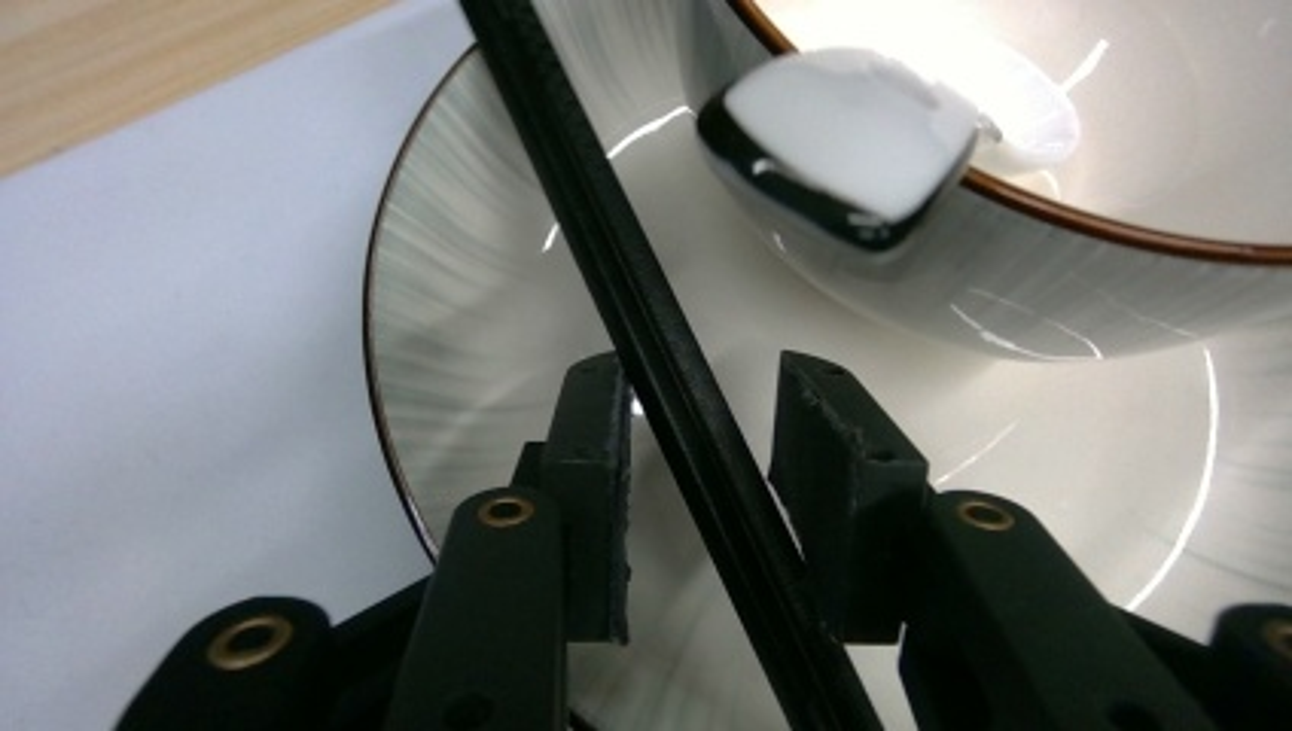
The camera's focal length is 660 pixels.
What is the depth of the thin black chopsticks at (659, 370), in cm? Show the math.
Real size ≈ 1.0 cm
Edges: (635, 382), (701, 351)
Size in pixels = sqrt((701 - 635)^2 + (382 - 351)^2) = 73 px
Depth = focal length * real size / size in pixels = 660 * 1.0 / 73 = 9.0 cm
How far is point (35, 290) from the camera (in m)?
0.137
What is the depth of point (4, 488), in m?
0.123
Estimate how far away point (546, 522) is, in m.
0.064
